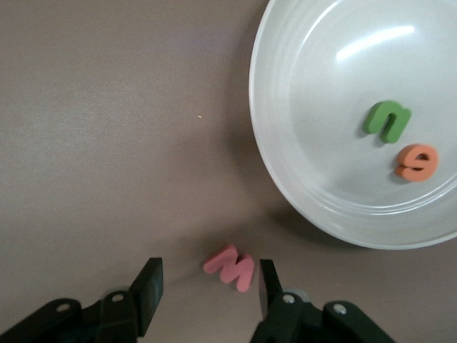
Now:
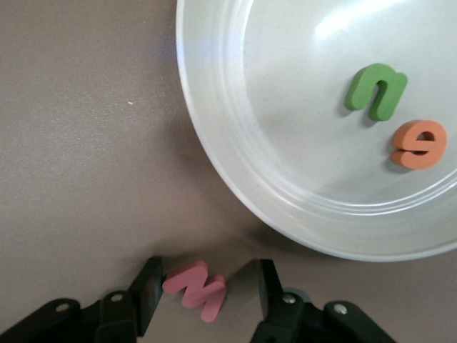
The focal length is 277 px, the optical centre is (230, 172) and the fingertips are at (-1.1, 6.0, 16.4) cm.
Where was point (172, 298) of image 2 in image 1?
[211, 276]
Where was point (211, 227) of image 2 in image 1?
[249, 217]
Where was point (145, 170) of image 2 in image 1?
[199, 171]
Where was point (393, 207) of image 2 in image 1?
[394, 210]
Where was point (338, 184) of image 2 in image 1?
[353, 189]
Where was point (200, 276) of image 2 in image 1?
[232, 256]
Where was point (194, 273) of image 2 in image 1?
[227, 254]
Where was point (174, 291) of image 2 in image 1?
[213, 271]
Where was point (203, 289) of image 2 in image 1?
[235, 266]
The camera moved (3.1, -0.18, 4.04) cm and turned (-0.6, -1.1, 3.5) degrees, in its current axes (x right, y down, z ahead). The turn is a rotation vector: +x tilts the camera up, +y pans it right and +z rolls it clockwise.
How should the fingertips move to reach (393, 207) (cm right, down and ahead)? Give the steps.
In image 1: (394, 210)
Lens distortion: small, but there's too little parallax to triangulate reliably
Depth ≈ 14.8 cm
Right of the camera = (x - centre x) × depth / focal length = (393 - 230) × 14.8 / 277 = 8.7 cm
Down from the camera = (y - centre y) × depth / focal length = (207 - 172) × 14.8 / 277 = 1.9 cm
Offset = (right, down, depth) - fingertips = (8.7, 1.9, 14.8) - (-1.1, 6.0, 16.4) = (9.8, -4.1, -1.6) cm
Between the fingers? no
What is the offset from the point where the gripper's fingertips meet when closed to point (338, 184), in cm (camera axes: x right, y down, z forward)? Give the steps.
In image 1: (353, 189)
Lens distortion: small
Corrected for the turn = (353, 189) rotated by (0.6, 1.1, -3.5) degrees = (360, 178)
Disparity in x = 360 - 338 = 22 px
Pixels from centre = 360 - 230 = 130 px
Depth = (focal length × move right - pixels from centre × move ahead) / disparity = (277 × 3.1 - 130 × 4.04) / 22 = (858.7 - 525.2) / 22 = 333.5 / 22 = 15.2 cm
Right of the camera = (x - centre x) × depth / focal length = (338 - 230) × 15.2 / 277 = 5.9 cm
Down from the camera = (y - centre y) × depth / focal length = (184 - 172) × 15.2 / 277 = 0.7 cm
Offset = (right, down, depth) - fingertips = (5.9, 0.7, 15.2) - (-1.1, 6.0, 16.4) = (7.0, -5.3, -1.2) cm
Between the fingers? no
